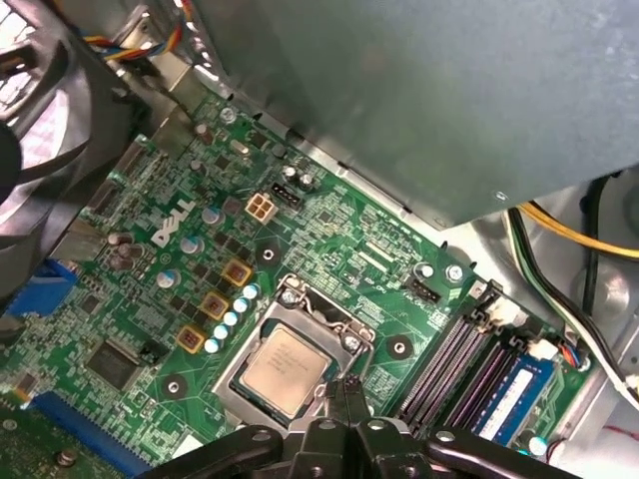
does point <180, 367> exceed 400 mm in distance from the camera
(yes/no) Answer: no
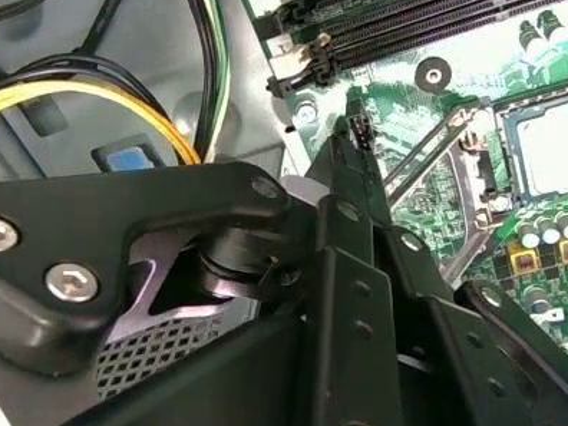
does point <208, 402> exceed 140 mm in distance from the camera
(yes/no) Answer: no
